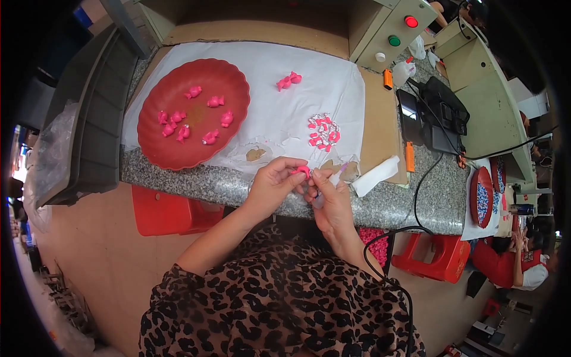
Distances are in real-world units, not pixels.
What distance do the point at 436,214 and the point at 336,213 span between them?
1.257 feet

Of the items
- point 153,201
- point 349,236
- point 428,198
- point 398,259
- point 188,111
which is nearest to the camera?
point 349,236

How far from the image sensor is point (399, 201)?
38.5cm

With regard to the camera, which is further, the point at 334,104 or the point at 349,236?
the point at 334,104

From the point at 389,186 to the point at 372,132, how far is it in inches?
5.23

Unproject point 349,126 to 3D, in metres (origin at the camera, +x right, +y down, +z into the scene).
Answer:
(0.128, -0.143, 0.354)

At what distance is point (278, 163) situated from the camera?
28.9 centimetres

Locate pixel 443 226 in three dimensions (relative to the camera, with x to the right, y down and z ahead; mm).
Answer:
(477, 101, 408)

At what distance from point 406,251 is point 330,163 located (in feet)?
3.867

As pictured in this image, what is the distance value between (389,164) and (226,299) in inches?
15.87

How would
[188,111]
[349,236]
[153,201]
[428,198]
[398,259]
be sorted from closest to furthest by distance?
[349,236] → [188,111] → [428,198] → [153,201] → [398,259]

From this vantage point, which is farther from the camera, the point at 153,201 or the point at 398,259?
the point at 398,259

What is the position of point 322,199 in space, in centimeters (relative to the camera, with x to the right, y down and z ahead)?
(5.5, 0.9, 29.8)

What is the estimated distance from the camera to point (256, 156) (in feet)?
1.120

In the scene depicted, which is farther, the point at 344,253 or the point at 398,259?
the point at 398,259

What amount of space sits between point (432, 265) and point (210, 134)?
1307mm

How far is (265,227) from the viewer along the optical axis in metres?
0.465

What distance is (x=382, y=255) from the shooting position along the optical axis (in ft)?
3.599

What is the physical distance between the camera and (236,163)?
0.336m

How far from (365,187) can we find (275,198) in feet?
0.656

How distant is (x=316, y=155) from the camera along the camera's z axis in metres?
0.347

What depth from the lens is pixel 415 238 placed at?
105.6 cm

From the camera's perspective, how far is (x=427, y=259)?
1.283 m
